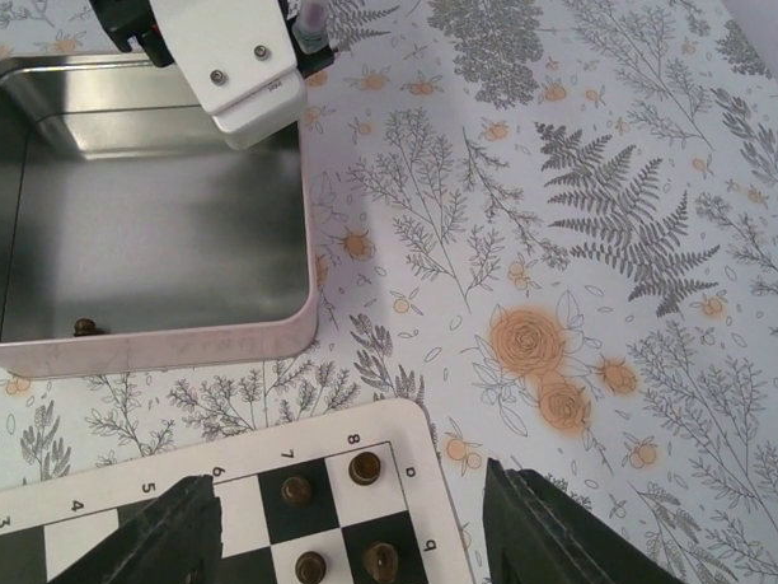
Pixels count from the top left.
Camera frame question: should the TCP go up or down to point at the board seen at (3, 522)? Tell me briefly.
Answer: Direction: down.
Relative to my gripper, is the board seen at (3, 522) on the left or the right? Tell me briefly.
Answer: Left, I think.
What is the depth value of the board seen at (3, 522)? Tell me briefly.
Answer: I'd estimate 0.279 m.
